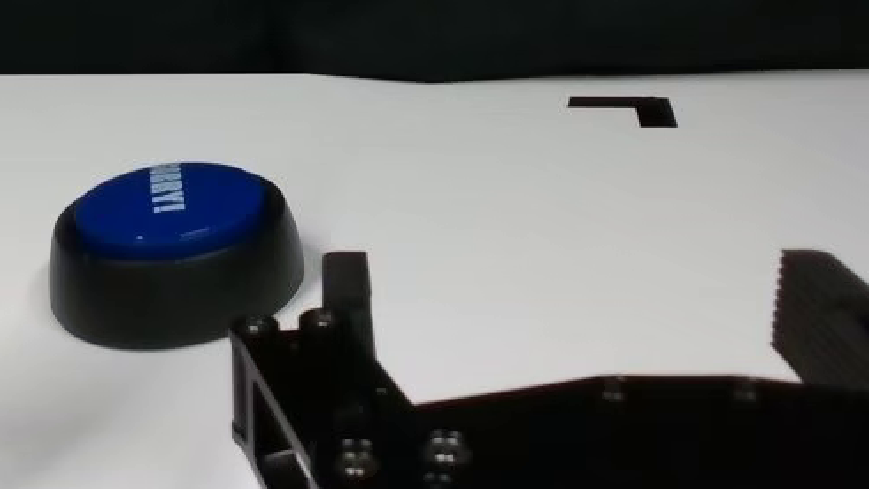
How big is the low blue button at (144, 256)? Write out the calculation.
True size: about 8.4 cm
Endpoints: (50, 256), (303, 256)
Size in pixels = 303 - 50 = 253 px
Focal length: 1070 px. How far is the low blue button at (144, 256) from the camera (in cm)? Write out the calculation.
Distance from the camera = focal length * true size / size in pixels = 1070 * 8.4 / 253 = 35.5 cm
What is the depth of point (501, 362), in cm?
31.7
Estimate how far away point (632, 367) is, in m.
0.310
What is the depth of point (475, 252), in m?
0.385
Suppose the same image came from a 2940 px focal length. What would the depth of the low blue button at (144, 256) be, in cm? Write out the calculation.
Distance from the camera = focal length * true size / size in pixels = 2940 * 8.4 / 253 = 97.6 cm
